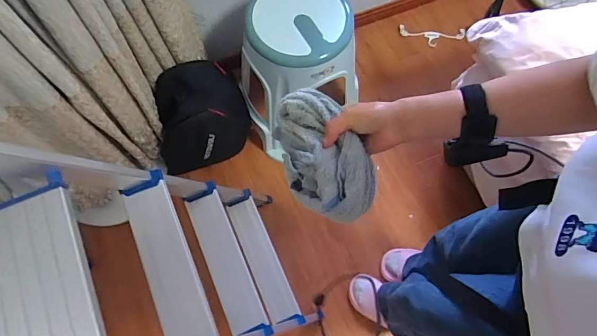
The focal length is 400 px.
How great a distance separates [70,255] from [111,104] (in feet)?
1.919

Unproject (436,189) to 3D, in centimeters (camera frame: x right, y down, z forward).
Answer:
(49.4, 7.7, 142.5)

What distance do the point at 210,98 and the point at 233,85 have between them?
0.091m

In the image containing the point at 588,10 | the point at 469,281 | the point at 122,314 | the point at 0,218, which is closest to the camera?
the point at 0,218

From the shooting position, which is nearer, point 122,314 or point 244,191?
point 244,191

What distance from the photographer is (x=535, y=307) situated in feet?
1.341

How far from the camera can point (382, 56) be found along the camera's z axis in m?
1.688

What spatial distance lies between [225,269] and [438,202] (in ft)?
2.653

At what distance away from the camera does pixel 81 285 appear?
526 mm

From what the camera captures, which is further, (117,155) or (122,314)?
(122,314)

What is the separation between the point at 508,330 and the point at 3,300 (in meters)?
0.665

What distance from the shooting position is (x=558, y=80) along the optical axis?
42.7 cm

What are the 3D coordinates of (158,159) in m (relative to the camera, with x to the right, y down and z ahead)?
(-0.468, -0.029, 1.329)

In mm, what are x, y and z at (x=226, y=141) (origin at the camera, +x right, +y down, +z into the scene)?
(-246, -90, 1359)

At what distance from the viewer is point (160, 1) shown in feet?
3.257

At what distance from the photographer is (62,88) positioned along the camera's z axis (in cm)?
83.8

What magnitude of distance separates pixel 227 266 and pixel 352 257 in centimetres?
52.1

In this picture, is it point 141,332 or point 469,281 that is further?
point 141,332

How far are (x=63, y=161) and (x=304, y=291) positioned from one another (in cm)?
94.7

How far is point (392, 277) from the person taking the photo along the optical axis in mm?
1277

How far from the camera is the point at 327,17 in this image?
1.079 meters

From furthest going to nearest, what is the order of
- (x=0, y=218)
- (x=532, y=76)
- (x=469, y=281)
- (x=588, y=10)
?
1. (x=588, y=10)
2. (x=469, y=281)
3. (x=0, y=218)
4. (x=532, y=76)

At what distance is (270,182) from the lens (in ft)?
4.687
